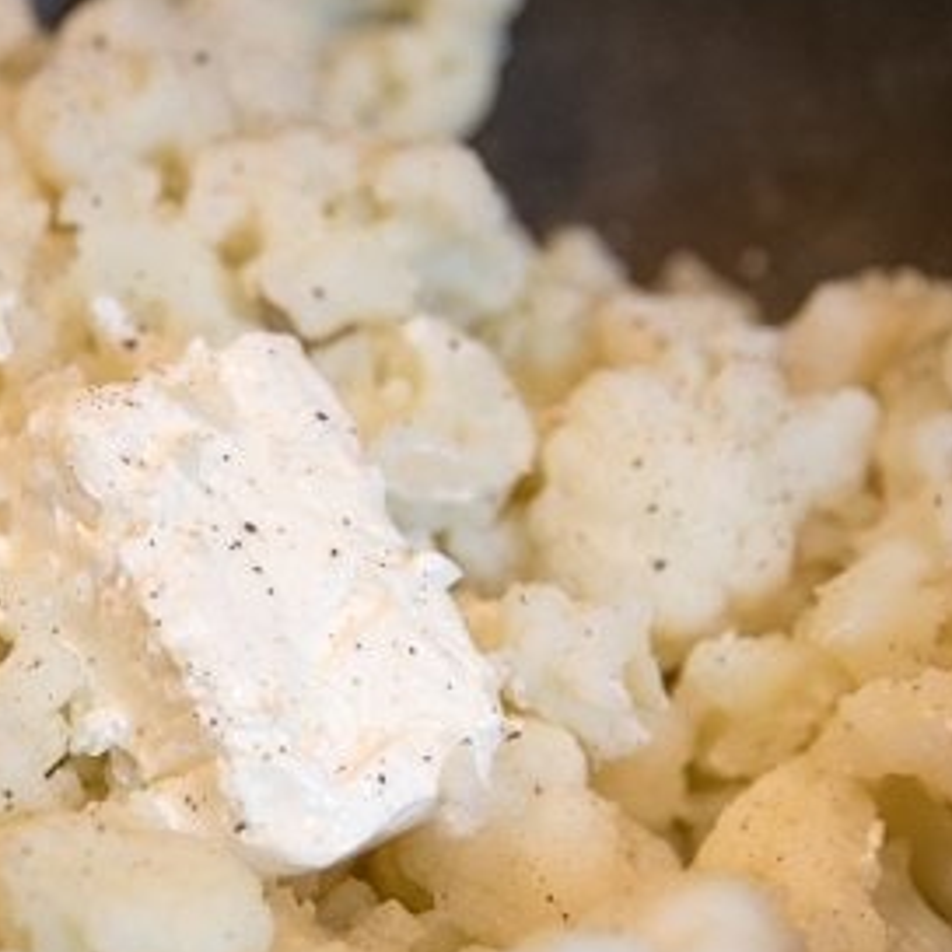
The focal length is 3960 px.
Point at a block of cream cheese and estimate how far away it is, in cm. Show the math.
Location: (239, 607)
Endpoints: (71, 397), (414, 817)
Size in pixels = sqrt((414 - 71)**2 + (817 - 397)**2) = 542 px
True size ~ 6.0 cm
Distance from the camera = focal length * true size / size in pixels = 3960 * 6.0 / 542 = 43.8 cm
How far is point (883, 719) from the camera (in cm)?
44.5
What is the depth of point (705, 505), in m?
0.470
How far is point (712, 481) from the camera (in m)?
0.470
